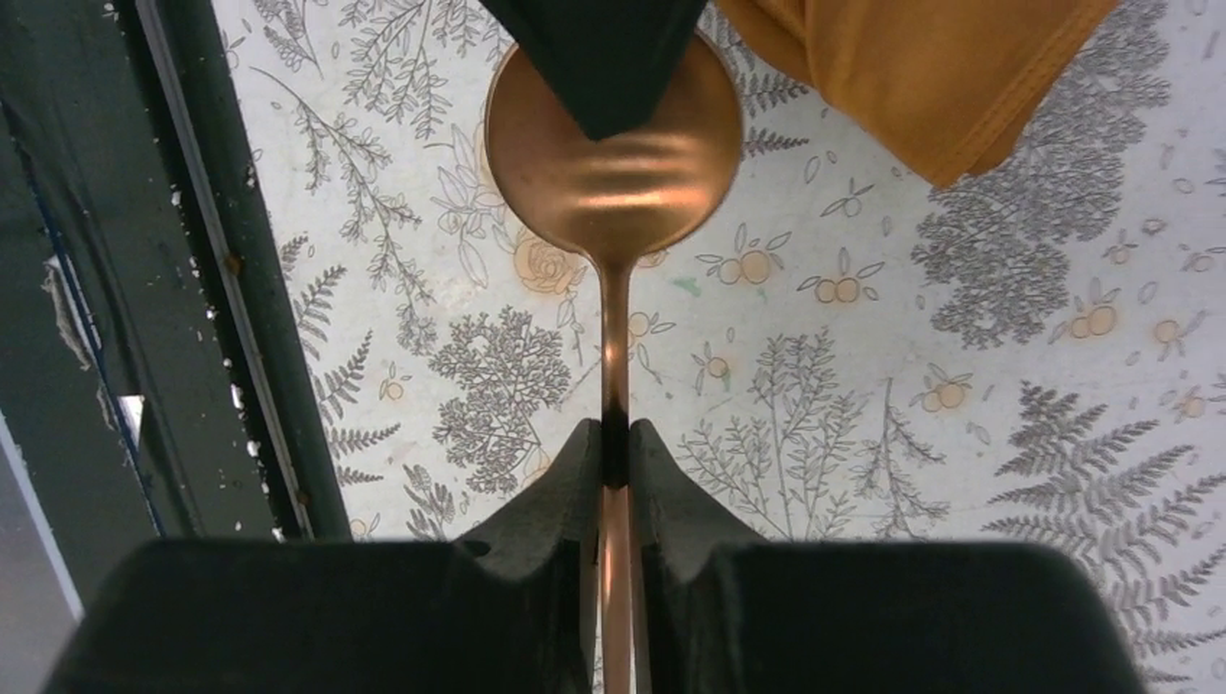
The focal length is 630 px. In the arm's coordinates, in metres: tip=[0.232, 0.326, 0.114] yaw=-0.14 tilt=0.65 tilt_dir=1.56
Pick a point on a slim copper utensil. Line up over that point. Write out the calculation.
Slim copper utensil: at (615, 195)
Spot straight below the gripper: (615, 430)
Error right in the image: about 0.003 m
Error up in the image: about 0.054 m
Image right, in the arm's axes = (cos(yaw), sin(yaw)) = (cos(-0.14), sin(-0.14)) = (0.990, -0.140)
Image up, in the arm's axes = (-sin(yaw), cos(yaw)) = (0.140, 0.990)
Move = error right * image right + error up * image up = 0.003 * (0.990, -0.140) + 0.054 * (0.140, 0.990) = (0.011, 0.053) m
Goal = tip + move = (0.232, 0.326) + (0.011, 0.053) = (0.243, 0.379) m
Distance to move = sqrt(0.011^2 + 0.053^2) = 0.054 m
Already lined up (within 0.02 m)? 0.054 >= 0.02, so no
